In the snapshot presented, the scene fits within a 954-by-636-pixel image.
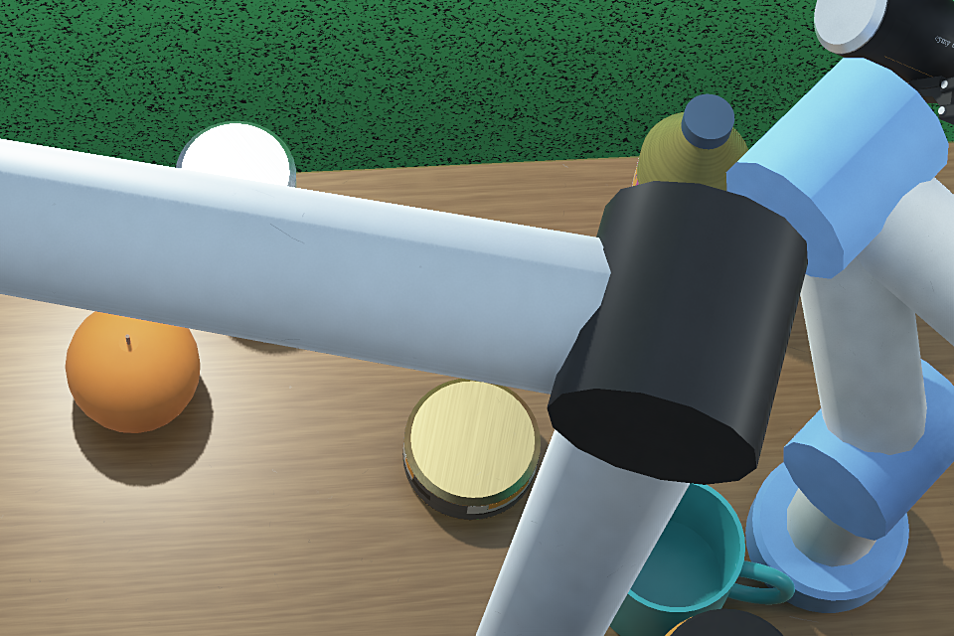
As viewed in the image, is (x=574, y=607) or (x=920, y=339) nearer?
(x=574, y=607)

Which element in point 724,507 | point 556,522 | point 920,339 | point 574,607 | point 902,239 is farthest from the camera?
point 920,339

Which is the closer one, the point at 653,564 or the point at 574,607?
the point at 574,607

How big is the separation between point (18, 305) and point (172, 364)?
0.463ft

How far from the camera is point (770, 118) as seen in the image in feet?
7.927

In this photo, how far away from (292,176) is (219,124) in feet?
0.189

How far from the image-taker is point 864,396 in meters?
1.315

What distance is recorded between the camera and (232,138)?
59.98 inches

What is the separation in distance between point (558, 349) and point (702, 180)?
672 millimetres

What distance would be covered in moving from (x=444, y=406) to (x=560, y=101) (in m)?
0.852

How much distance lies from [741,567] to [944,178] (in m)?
0.344

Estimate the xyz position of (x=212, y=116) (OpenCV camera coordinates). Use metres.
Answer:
(-0.248, -0.188, 2.319)

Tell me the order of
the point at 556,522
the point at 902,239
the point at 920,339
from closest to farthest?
1. the point at 556,522
2. the point at 902,239
3. the point at 920,339

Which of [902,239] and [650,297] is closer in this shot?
[650,297]

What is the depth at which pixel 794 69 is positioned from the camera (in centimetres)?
232.6

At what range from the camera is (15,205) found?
875 mm

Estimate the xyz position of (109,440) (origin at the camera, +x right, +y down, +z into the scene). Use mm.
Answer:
(-231, 77, 1558)

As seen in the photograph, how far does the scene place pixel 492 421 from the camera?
154.0 cm

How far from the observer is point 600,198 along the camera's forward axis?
1645 millimetres

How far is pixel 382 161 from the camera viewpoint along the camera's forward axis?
2.433 m

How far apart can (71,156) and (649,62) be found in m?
1.444

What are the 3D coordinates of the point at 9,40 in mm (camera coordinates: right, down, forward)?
(-407, -242, 2158)

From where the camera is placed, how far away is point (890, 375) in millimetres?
1305
